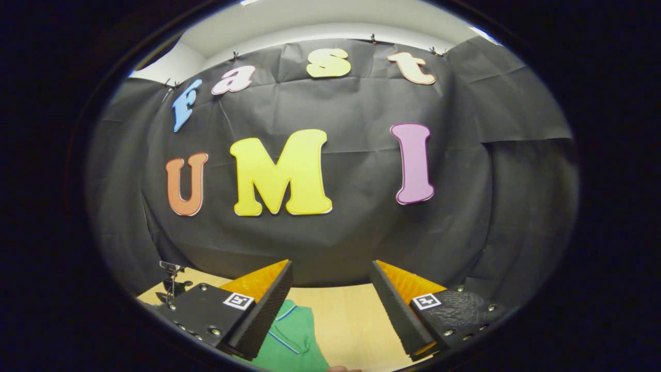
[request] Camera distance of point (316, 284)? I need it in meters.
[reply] Estimated at 0.539 m.
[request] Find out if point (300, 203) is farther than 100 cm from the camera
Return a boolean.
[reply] false
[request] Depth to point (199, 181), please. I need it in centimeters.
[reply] I'd say 51.9 cm.
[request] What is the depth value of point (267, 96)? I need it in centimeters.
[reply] The depth is 55.1 cm.
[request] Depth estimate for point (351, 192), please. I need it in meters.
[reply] Approximately 0.522 m.
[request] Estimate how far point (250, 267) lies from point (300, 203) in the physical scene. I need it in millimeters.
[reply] roughly 362 mm
